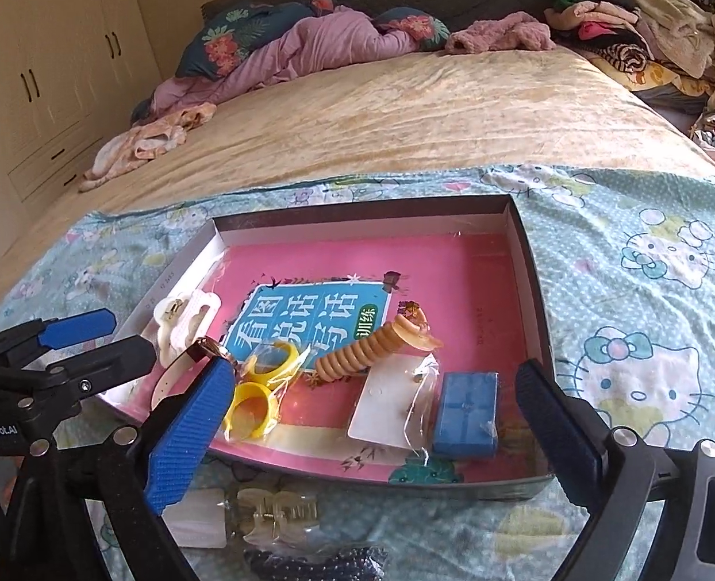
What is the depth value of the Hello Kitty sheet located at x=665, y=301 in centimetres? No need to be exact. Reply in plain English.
The Hello Kitty sheet located at x=665, y=301 lies at roughly 19 centimetres from the camera.
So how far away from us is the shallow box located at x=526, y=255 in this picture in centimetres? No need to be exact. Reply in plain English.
The shallow box located at x=526, y=255 has a depth from the camera of 21 centimetres.
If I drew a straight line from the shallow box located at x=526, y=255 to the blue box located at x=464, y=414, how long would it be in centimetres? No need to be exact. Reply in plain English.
As the crow flies, the shallow box located at x=526, y=255 to the blue box located at x=464, y=414 is 12 centimetres.
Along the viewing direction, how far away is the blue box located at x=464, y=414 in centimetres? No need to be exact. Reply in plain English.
The range from the camera to the blue box located at x=464, y=414 is 15 centimetres.
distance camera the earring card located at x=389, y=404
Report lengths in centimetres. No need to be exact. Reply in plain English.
The range from the camera to the earring card located at x=389, y=404 is 18 centimetres.
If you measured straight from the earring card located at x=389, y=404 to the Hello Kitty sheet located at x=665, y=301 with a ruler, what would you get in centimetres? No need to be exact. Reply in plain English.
A straight line from the earring card located at x=389, y=404 to the Hello Kitty sheet located at x=665, y=301 would be 21 centimetres long.
